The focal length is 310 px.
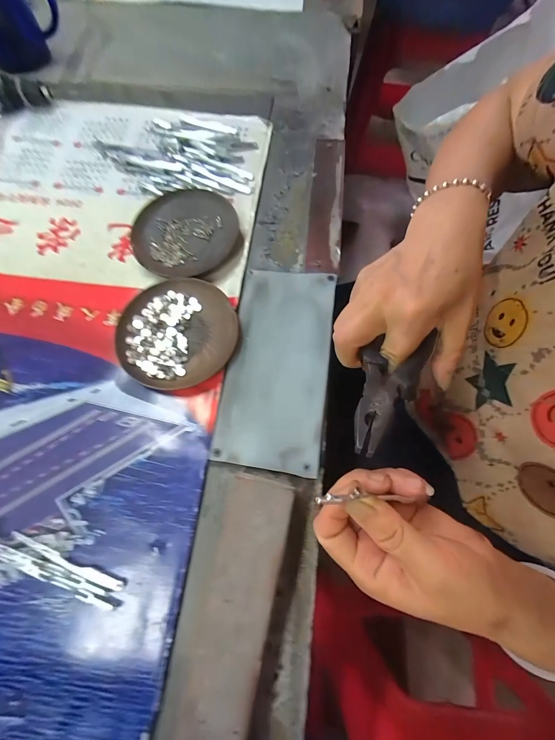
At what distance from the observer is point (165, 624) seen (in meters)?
0.231

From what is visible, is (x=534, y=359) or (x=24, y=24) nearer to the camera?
(x=534, y=359)

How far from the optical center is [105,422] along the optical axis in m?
0.285

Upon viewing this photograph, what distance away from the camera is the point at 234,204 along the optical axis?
14.34 inches

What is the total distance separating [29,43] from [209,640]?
0.769m

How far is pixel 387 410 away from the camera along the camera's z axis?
0.204 m

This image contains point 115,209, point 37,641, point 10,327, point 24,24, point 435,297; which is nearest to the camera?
point 435,297

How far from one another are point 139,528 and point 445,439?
0.305 metres

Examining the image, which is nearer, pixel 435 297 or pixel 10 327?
pixel 435 297

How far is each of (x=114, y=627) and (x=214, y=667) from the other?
0.091 m

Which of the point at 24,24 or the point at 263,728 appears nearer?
the point at 263,728

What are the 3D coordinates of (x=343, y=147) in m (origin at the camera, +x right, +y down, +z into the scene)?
(0.083, -0.281, 0.389)

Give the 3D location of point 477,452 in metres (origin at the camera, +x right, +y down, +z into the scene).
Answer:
(0.195, 0.080, 0.299)

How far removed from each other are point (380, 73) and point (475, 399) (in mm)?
944

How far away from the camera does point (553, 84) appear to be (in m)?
0.232

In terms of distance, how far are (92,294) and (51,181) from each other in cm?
18.3

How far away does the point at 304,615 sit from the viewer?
0.236 meters

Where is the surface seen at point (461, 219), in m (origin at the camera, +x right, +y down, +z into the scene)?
(0.140, -0.114, 0.233)

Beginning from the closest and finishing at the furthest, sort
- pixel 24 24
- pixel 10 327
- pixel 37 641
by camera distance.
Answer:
pixel 37 641, pixel 10 327, pixel 24 24

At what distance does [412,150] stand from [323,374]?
72.8cm

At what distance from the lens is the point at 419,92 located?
0.658 meters

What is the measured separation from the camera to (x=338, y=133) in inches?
15.76

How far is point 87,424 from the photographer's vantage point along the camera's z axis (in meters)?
0.285
